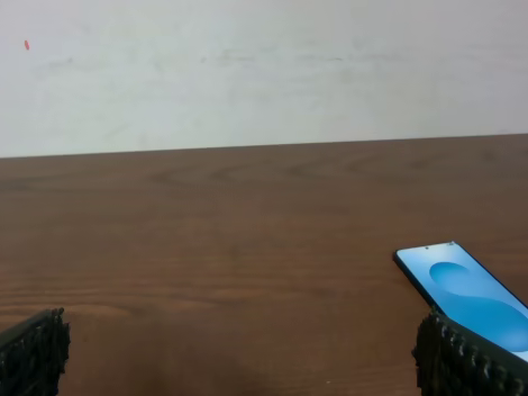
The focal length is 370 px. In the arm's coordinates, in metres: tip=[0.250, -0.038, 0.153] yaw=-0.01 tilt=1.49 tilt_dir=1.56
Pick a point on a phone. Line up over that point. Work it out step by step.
Phone: pixel (458, 287)
Spot straight below the gripper: below the image
Error right in the image ≈ 0.195 m
Error up in the image ≈ 0.179 m
Image right, in the arm's axes = (cos(yaw), sin(yaw)) = (cos(-0.01), sin(-0.01)) = (1.000, -0.010)
Image up, in the arm's axes = (-sin(yaw), cos(yaw)) = (0.010, 1.000)
Move = error right × image right + error up × image up = 0.195 × (1.000, -0.010) + 0.179 × (0.010, 1.000) = (0.197, 0.177) m
New position = tip + move = (0.250, -0.038) + (0.197, 0.177) = (0.447, 0.139) m
Distance to move = √(0.197² + 0.177²) = 0.265 m
Already lined up (within 0.02 m)? 0.265 ≥ 0.02, so no
